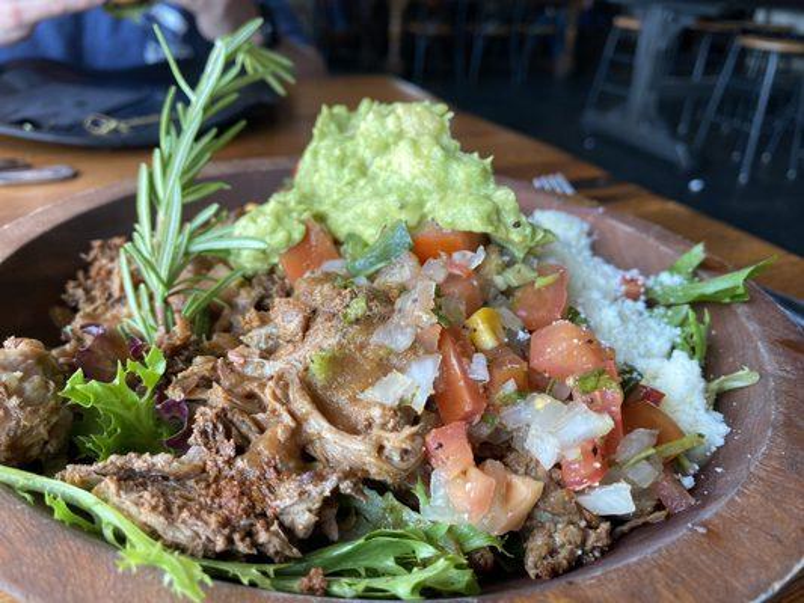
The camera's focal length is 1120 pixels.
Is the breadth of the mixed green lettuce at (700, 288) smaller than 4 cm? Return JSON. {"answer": true}
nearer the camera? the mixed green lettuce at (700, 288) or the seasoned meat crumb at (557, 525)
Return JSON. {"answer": "seasoned meat crumb"}
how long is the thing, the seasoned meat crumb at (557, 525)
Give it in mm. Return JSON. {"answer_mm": 26}
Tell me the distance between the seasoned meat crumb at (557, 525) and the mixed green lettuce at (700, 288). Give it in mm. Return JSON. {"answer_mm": 97}
